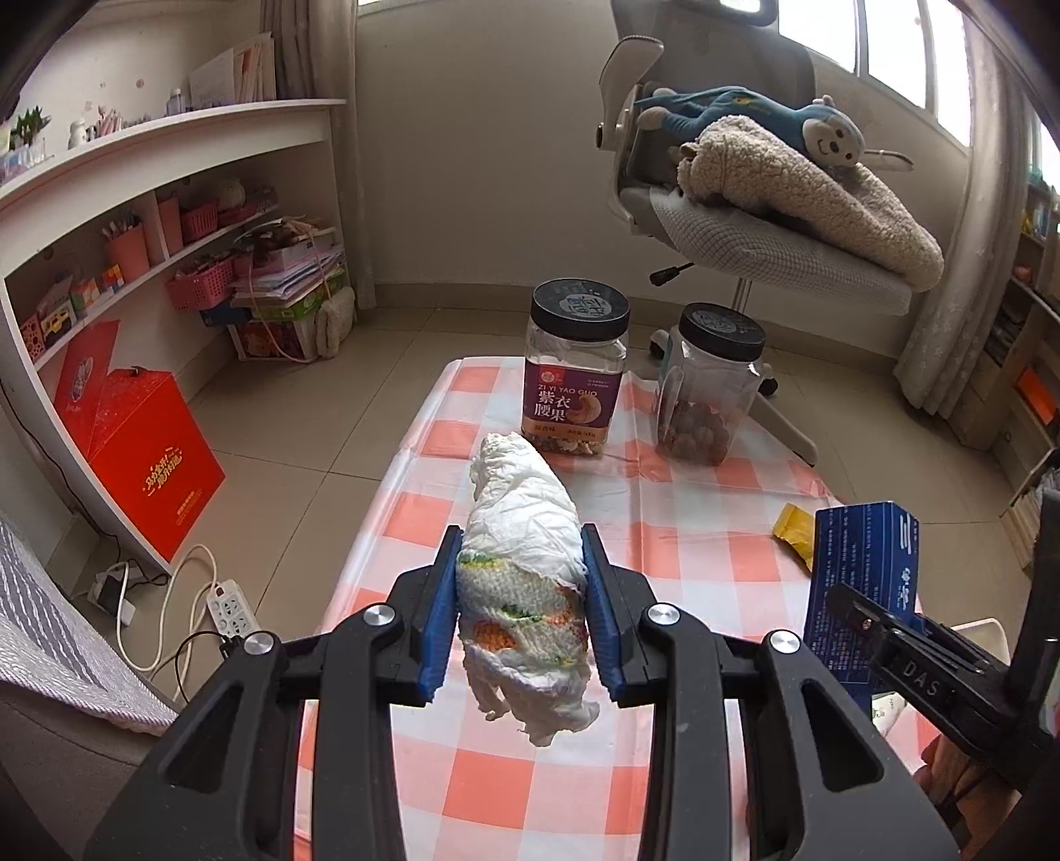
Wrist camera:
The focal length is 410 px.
With a horizontal ruler's zero at the left edge of the photo, which has the smaller reading, the yellow wrapper at (793,527) or the purple label at (564,402)?
The purple label

If a caption for this image read 'the yellow wrapper at (793,527) is on the right, the purple label at (564,402) is on the left', would the caption contain an error?
No

